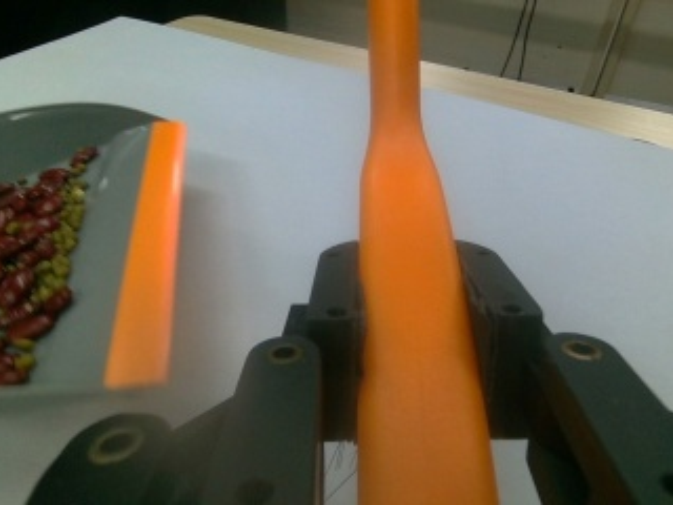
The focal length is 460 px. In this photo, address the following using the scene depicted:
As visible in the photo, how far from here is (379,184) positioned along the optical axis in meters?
0.13

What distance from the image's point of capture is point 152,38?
0.47 meters

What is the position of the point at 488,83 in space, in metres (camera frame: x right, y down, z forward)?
(0.143, -0.159, 0.420)

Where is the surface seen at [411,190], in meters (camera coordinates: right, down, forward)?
(0.020, -0.017, 0.124)

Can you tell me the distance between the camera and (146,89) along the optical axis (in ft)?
1.27

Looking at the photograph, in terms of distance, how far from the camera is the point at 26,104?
1.230 ft

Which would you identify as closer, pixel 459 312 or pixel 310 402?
pixel 310 402

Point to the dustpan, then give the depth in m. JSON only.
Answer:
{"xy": [24, 158], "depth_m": 0.260}

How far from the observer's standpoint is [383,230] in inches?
4.32

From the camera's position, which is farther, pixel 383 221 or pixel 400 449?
pixel 383 221

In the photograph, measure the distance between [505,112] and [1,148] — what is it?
0.32 metres

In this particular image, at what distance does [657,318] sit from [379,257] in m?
0.17

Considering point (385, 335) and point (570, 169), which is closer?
point (385, 335)

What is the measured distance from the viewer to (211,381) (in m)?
0.18

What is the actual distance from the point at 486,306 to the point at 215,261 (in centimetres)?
17.8

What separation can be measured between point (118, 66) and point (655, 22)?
1240 millimetres

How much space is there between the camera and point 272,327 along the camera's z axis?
203 millimetres

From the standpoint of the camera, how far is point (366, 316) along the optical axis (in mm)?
90

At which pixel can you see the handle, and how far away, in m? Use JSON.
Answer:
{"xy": [406, 211], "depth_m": 0.115}
